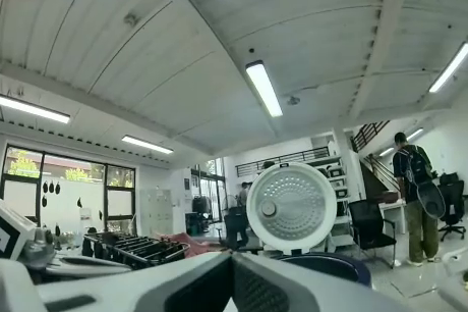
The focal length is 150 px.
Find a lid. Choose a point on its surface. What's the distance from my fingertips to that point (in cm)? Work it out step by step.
Where the fingertips would meet: at (223, 251), depth ~ 10.7 cm
Lid: at (290, 206), depth ~ 44.8 cm
Ahead = object depth - fingertip depth = 44.8 - 10.7 = 34.1 cm
Right of the fingertips ~ 18.1 cm
Down from the fingertips ~ 3.1 cm
Straight-line distance = sqrt(ahead**2 + right**2 + down**2) = sqrt(34.1**2 + 18.1**2 + 3.1**2) = 38.7 cm
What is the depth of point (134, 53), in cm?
126.9
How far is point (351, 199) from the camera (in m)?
2.646
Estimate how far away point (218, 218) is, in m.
4.714
